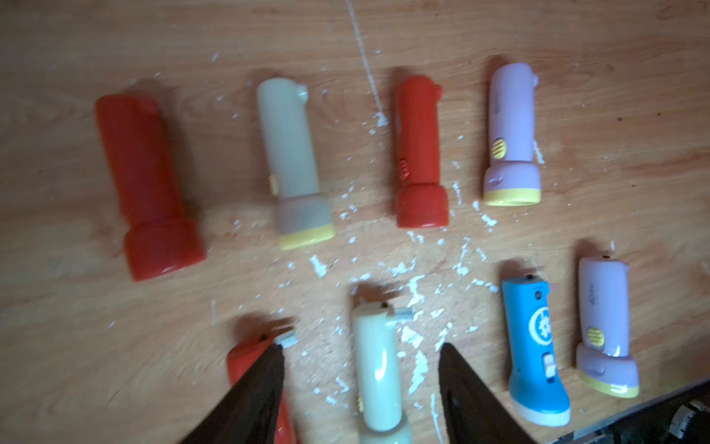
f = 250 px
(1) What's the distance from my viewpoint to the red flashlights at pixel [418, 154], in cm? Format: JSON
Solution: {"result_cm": 20.8}
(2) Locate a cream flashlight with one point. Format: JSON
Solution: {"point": [374, 366]}
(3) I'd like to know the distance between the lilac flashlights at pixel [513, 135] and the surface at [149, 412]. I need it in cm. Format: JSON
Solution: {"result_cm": 38.0}
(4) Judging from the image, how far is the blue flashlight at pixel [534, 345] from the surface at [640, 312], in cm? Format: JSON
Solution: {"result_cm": 18.3}
